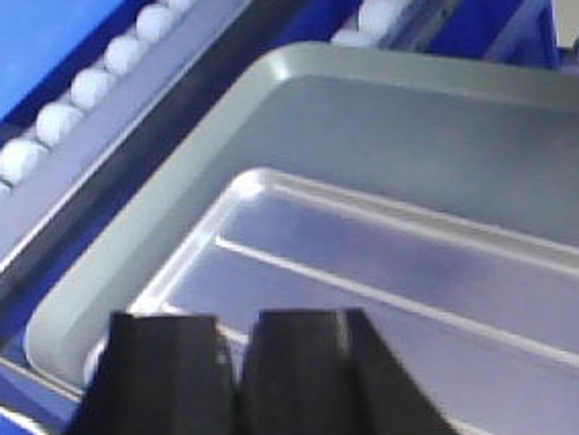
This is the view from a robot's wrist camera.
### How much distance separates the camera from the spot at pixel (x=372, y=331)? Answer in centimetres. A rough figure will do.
11cm.

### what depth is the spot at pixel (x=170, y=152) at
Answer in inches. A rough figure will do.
23in.

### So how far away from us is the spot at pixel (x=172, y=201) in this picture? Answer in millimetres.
524mm.

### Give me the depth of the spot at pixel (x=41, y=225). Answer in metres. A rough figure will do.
0.57m.

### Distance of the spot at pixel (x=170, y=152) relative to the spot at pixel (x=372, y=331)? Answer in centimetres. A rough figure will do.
50cm.

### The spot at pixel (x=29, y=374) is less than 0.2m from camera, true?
No.

